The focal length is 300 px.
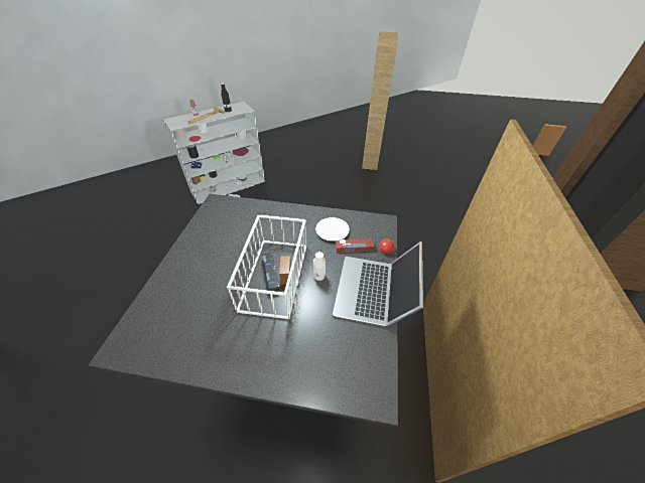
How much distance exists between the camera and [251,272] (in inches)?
49.59

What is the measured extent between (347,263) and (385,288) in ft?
0.649

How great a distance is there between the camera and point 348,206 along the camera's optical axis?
110.45 inches

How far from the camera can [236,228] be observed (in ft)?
4.796

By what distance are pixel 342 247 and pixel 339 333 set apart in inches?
15.74

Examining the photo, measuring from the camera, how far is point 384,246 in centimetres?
132.1

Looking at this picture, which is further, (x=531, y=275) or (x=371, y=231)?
(x=371, y=231)

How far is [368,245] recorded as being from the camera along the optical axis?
1.351 metres

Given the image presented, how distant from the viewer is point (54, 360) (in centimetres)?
178.7

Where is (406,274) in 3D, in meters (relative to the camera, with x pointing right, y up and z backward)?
(0.322, -0.125, -1.147)

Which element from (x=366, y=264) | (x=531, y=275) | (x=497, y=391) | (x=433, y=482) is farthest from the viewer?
(x=433, y=482)

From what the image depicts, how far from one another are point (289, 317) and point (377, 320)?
1.073 ft

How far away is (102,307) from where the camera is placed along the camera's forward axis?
2.039 m

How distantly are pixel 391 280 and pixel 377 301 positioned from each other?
11.5 cm

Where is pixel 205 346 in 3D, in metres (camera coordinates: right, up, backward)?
(-0.411, -0.369, -1.051)

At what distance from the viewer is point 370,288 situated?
1213 mm

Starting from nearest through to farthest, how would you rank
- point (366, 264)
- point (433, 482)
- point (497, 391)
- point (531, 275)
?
point (531, 275) → point (497, 391) → point (366, 264) → point (433, 482)

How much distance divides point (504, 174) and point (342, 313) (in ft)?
2.631

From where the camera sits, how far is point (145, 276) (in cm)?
222.4

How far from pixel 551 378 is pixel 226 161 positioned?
8.718ft

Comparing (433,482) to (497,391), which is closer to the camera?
(497,391)

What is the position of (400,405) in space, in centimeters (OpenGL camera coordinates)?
(42.8, -89.7, -164.1)
